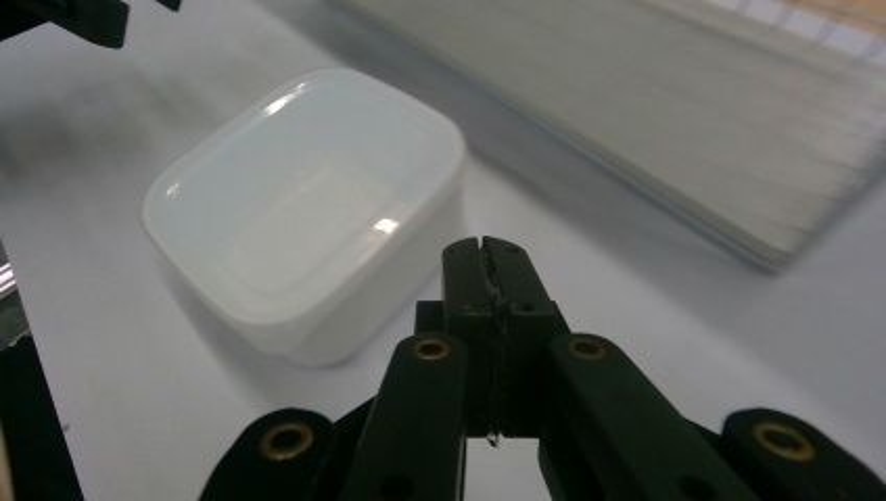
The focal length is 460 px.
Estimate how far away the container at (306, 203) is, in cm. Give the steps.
Actual span ≈ 12.3 cm
Opposite edges: (211, 309), (418, 102)
Apparent span = √((418 − 211)² + (309 − 102)²) = 293 px
Distance from the camera = focal length × actual span / apparent span = 460 × 12.3 / 293 = 19.3 cm
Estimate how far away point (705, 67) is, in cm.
27.4
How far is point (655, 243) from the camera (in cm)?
23.1
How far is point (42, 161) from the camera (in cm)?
31.6
